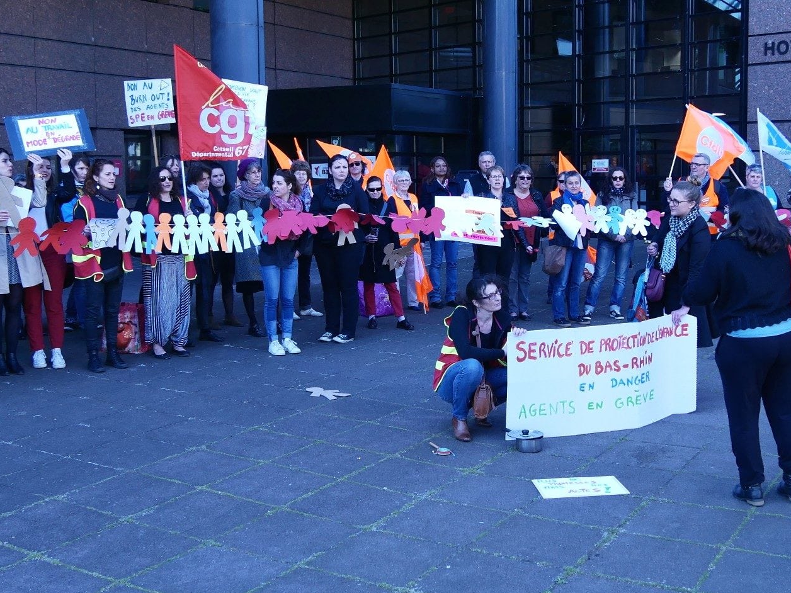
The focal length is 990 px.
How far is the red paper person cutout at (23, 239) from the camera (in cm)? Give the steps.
Edge pixels: (31, 217), (31, 256)
Physical span ≈ 32.9 cm
Span in pixels = 256 - 217 = 39 px
Depth = focal length × physical span / span in pixels = 990 × 32.9 / 39 = 835.2 cm
